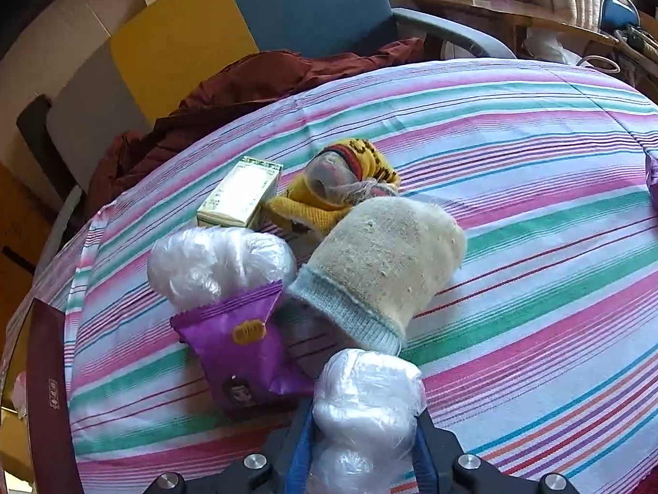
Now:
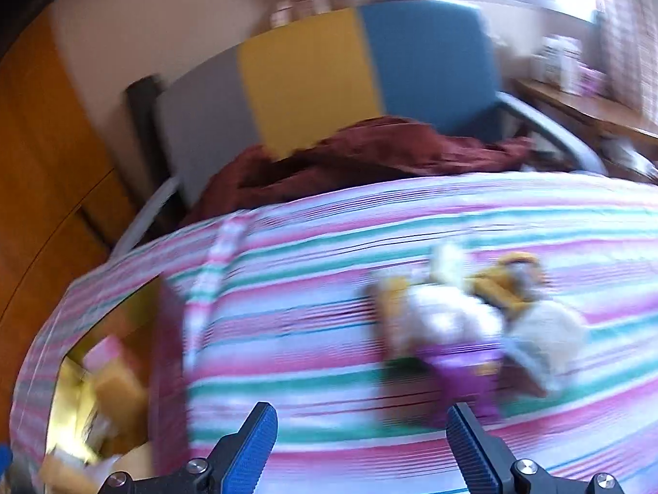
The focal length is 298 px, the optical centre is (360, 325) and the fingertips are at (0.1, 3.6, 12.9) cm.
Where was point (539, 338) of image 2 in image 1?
[339, 262]
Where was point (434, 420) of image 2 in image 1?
[224, 409]
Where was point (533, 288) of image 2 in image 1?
[349, 185]
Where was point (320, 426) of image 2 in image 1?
[137, 426]
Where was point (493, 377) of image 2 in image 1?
[284, 339]
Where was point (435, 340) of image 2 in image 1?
[192, 303]
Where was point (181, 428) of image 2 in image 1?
[68, 447]
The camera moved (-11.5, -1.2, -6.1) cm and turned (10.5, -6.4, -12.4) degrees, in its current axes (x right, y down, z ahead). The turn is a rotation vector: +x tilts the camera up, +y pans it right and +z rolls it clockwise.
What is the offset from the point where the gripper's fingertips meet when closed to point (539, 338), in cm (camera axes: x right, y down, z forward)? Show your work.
Same point in image 1: (339, 262)
Lens distortion: too large to triangulate
Depth by eye ~ 18.0 cm
Right of the camera ~ 12.5 cm
Down from the camera ~ 0.9 cm
Offset = (right, down, depth) - fingertips = (12.5, 0.9, 18.0) - (0.1, 3.6, 12.9) = (12.4, -2.7, 5.1) cm
Between the fingers? no
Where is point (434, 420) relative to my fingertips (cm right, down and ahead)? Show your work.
Same point in image 1: (224, 409)
Lens distortion: large, but it mostly cancels out here
With the camera's turn undone = (224, 409) rotated by (-10.5, 6.4, 12.4) degrees = (235, 437)
Shift in x = 235 - 434 = -199 px
Pixels from centre = 235 - 360 = -125 px
Depth = (focal length * move right - pixels from centre * move ahead) / shift = (298 * (-11.5) - (-125) * (-6.1)) / (-199) = (-3427 - 762.5) / (-199) = -4189.5 / (-199) = 21.1 cm
Right of the camera ~ 5.6 cm
Down from the camera ~ 7.1 cm
Offset = (right, down, depth) - fingertips = (5.6, 7.1, 21.1) - (0.1, 3.6, 12.9) = (5.5, 3.5, 8.2) cm
Between the fingers? no
